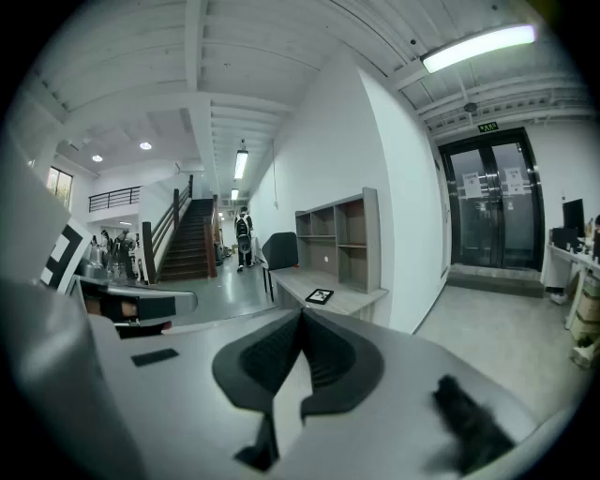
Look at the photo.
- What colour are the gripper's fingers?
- The gripper's fingers are black.
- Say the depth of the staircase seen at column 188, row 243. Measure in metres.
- About 3.04 meters
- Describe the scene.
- A wide fisheye view shows a large indoor space with white walls and a high ceiling, with a gripper in the foreground. A desk with shelves stands against a wall in the middle, with a staircase and a person further back on the left. On the right are dark-framed glass doors and a table with things on it.
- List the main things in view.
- Gripper, desk with shelves, chair, staircase, person, glass doors, ceiling lights
